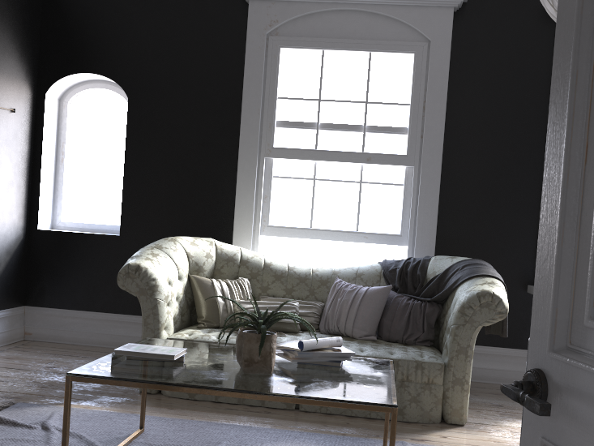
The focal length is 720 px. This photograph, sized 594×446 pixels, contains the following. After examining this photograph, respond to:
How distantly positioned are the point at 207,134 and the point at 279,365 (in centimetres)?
362

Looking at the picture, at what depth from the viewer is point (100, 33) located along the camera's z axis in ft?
22.8

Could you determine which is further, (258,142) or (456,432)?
(258,142)

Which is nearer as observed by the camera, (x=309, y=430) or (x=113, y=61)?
(x=309, y=430)

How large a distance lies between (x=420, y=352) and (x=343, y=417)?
0.73 metres

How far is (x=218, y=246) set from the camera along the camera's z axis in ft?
20.0

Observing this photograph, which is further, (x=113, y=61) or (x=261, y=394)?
(x=113, y=61)

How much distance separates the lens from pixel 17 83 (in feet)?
21.8

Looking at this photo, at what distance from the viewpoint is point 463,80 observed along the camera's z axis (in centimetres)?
655

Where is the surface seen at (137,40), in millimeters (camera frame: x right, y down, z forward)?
(-1516, -1724, 6914)

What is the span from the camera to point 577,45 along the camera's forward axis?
1.35 m

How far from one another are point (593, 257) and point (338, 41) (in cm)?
559

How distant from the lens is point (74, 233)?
6958 mm

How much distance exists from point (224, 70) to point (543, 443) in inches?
232

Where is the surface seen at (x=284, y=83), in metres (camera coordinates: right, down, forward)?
(-0.12, -1.28, 6.66)

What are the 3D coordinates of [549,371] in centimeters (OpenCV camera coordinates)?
(48, 28, 135)

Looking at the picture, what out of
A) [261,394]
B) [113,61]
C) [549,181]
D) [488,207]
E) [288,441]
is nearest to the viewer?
[549,181]

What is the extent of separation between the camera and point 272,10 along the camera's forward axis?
663 cm

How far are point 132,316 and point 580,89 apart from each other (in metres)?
6.02

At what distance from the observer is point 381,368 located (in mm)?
3751

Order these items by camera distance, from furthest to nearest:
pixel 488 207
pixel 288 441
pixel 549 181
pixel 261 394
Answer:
pixel 488 207 > pixel 288 441 > pixel 261 394 > pixel 549 181

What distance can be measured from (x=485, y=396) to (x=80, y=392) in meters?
3.21

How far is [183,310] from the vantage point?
18.5ft
